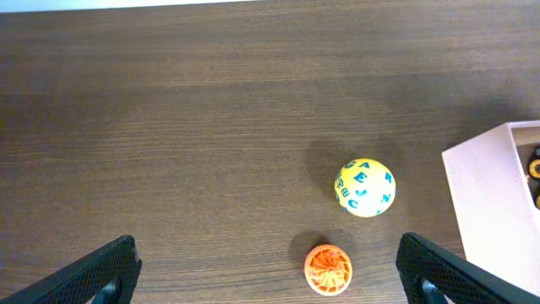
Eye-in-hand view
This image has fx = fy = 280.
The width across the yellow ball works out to 64 mm.
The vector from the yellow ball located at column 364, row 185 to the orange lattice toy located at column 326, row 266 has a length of 98 mm.
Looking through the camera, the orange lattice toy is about 298 mm away.
